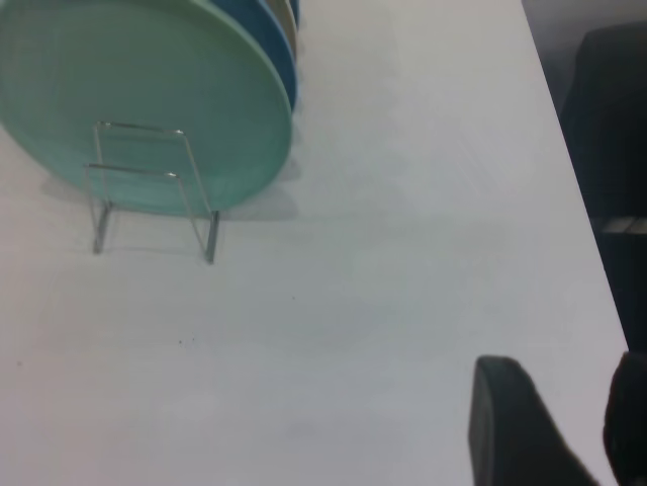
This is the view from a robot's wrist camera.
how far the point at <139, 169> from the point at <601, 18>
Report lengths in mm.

630mm

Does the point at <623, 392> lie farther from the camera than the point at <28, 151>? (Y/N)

N

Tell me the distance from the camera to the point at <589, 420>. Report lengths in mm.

439mm

